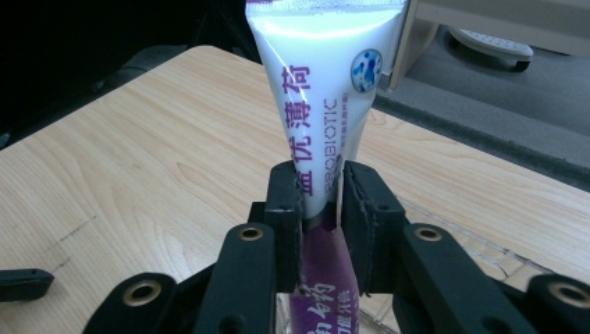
camera depth of the white-and-purple tube seen at (322,89) = 7.9 cm
depth to the point at (362,36) = 7.5 cm
the point at (238,95) vs the point at (455,317) nearer = the point at (455,317)
the point at (191,208) depth = 25.4 cm
depth to the point at (551,145) = 113.1 cm
Euclidean the point at (551,145)–the point at (191,208) = 137.9 cm
sensor-to-point at (514,113) distance = 125.0 cm
dist the point at (274,109) to the white-and-purple tube seen at (322,89) = 26.7 cm
